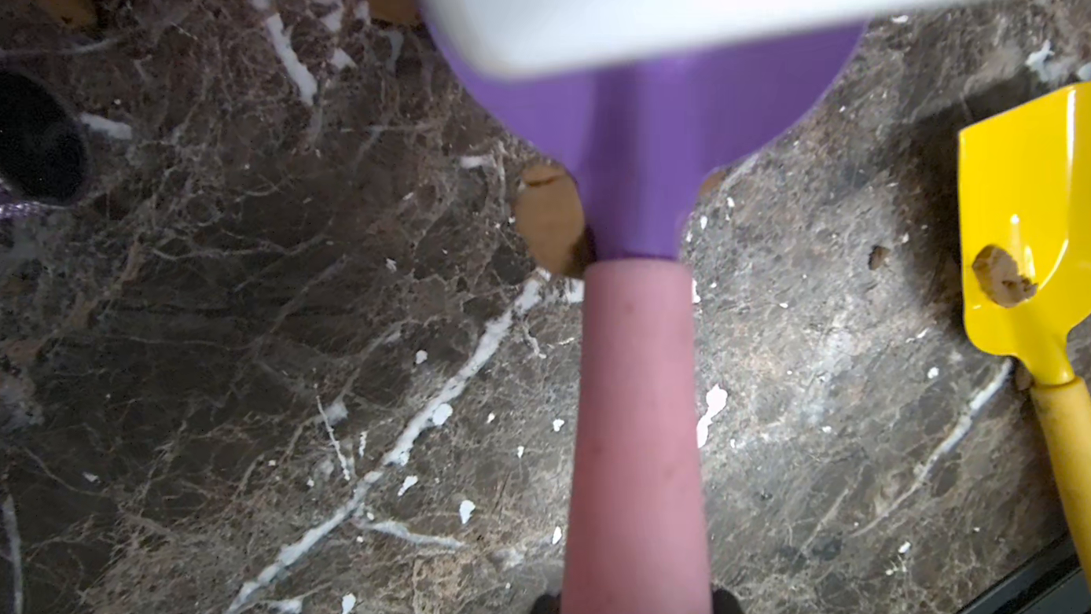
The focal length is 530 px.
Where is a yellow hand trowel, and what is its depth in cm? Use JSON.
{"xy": [1047, 160], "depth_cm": 19.2}
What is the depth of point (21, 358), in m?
0.169
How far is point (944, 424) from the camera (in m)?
0.217
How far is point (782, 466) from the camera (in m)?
0.210
